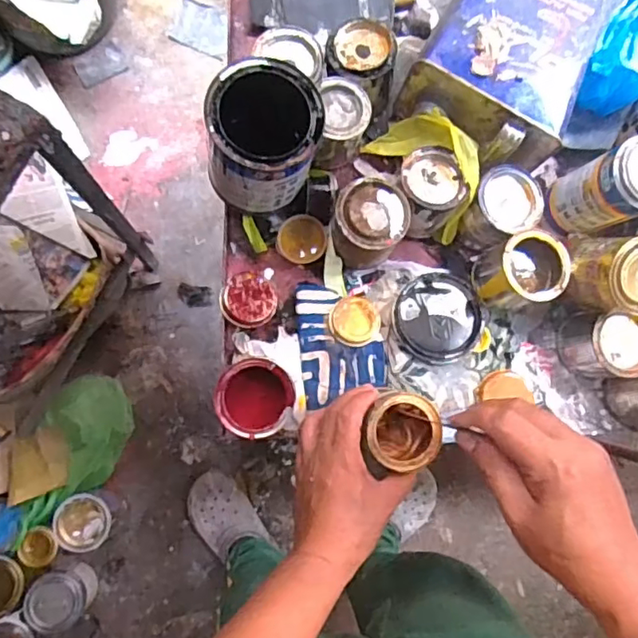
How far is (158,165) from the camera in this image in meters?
1.309

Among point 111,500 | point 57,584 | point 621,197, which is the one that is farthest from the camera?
point 111,500

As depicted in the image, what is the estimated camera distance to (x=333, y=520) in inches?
18.44

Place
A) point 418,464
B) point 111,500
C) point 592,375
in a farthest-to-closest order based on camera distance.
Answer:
point 111,500 > point 592,375 > point 418,464

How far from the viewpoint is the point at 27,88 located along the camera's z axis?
4.227 feet

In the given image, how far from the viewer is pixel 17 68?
4.213ft

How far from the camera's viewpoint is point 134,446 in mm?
1241

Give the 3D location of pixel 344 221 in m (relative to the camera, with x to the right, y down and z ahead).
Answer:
(0.025, -0.095, 0.565)

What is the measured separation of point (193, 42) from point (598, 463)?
1.299 metres

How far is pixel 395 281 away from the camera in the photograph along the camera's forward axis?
632mm

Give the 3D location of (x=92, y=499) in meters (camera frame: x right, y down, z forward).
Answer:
(-0.431, 0.344, 1.104)

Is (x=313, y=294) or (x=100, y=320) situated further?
(x=100, y=320)

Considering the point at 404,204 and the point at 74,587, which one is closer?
the point at 404,204

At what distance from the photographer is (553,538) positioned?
35.1 centimetres

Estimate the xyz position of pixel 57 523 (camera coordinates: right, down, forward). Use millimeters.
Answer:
(-493, 385, 1092)

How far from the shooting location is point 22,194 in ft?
3.222

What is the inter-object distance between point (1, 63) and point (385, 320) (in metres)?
1.128

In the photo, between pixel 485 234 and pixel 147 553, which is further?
pixel 147 553

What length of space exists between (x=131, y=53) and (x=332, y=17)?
863 millimetres

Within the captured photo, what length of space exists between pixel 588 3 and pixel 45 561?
122.0cm

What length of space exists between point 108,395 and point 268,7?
79.6 centimetres

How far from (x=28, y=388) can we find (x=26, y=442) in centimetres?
10.4

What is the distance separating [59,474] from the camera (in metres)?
1.096
